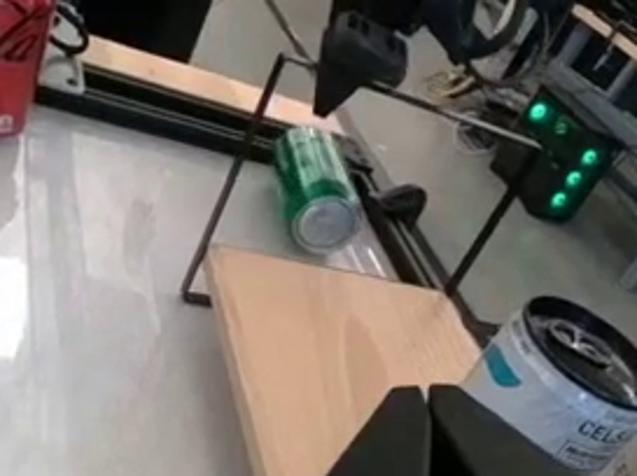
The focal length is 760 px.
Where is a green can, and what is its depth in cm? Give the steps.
Pixel: (320, 208)
Opposite edges: (284, 199), (349, 179)
Size in the image = √((349 − 284)² + (199 − 179)²) = 68 px
True size ≈ 5.8 cm
Distance from the camera = focal length × true size / size in the image = 760 × 5.8 / 68 = 64.8 cm
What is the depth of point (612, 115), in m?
3.604
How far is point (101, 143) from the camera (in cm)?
63.4
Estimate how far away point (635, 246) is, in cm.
390.3
